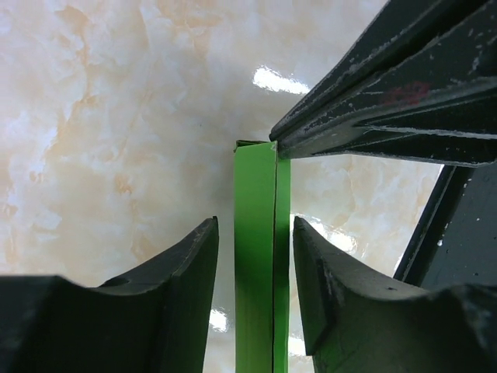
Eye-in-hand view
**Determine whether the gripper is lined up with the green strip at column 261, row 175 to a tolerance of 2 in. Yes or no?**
yes

